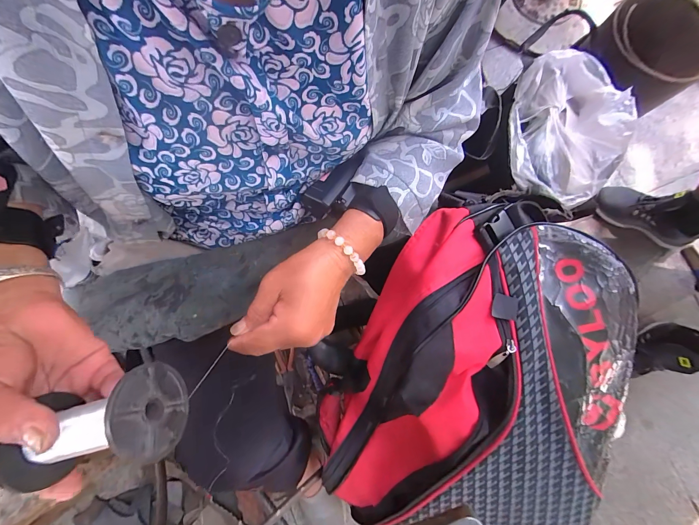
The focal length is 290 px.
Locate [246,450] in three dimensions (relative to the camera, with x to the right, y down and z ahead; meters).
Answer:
(-0.113, 0.206, 0.322)

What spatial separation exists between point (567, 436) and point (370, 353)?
25.0cm

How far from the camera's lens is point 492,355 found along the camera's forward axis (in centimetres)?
32.9

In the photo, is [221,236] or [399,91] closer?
[399,91]

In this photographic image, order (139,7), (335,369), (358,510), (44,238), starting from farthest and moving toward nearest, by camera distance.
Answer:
1. (335,369)
2. (358,510)
3. (44,238)
4. (139,7)

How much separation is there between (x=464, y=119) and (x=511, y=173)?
40.1 cm

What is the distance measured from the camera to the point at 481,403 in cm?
35.1

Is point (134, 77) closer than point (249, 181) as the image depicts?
Yes

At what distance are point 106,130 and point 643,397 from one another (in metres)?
1.192

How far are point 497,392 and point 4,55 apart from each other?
18.45 inches

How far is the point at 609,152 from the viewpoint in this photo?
2.113 feet

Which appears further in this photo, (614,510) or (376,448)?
(614,510)

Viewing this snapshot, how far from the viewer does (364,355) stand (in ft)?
1.517

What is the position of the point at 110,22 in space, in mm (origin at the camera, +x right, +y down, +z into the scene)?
(-124, -124, 152)

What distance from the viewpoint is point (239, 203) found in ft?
0.960

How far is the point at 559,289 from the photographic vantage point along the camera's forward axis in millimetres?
345

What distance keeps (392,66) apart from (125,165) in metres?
0.218

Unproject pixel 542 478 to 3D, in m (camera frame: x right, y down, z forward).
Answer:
(0.227, 0.253, 0.345)

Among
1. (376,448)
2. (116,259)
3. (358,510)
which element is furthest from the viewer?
(358,510)

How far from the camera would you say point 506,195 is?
0.588 meters

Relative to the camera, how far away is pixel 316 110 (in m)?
0.231

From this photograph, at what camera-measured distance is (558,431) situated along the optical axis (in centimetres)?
33.0

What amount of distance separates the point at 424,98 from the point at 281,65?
0.131 m
